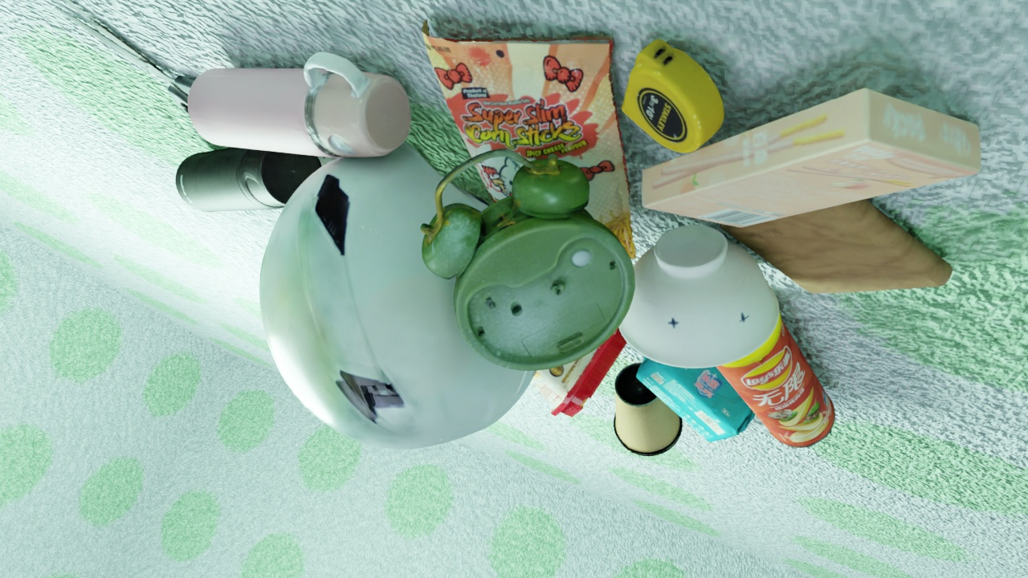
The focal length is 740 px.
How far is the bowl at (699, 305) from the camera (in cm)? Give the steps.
Opposite edges: (624, 318), (779, 318)
Physical size across the line of sight: about 11.3 cm
Apparent size = 779 - 624 = 155 px
Depth = focal length * physical size / apparent size = 740 * 11.3 / 155 = 53.9 cm
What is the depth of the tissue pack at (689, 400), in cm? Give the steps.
Opposite edges: (644, 359), (733, 436)
Physical size across the line of sight: about 12.8 cm
Apparent size = sqrt((733 - 644)^2 + (436 - 359)^2) = 118 px
Depth = focal length * physical size / apparent size = 740 * 12.8 / 118 = 80.3 cm
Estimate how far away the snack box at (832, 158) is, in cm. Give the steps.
Opposite edges: (642, 203), (975, 126)
Physical size across the line of sight: about 18.7 cm
Apparent size = sqrt((975 - 642)^2 + (203 - 126)^2) = 342 px
Depth = focal length * physical size / apparent size = 740 * 18.7 / 342 = 40.5 cm
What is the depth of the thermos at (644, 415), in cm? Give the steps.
Opposite edges: (639, 363), (639, 454)
Physical size across the line of sight: about 11.9 cm
Apparent size = 454 - 363 = 91 px
Depth = focal length * physical size / apparent size = 740 * 11.9 / 91 = 96.8 cm
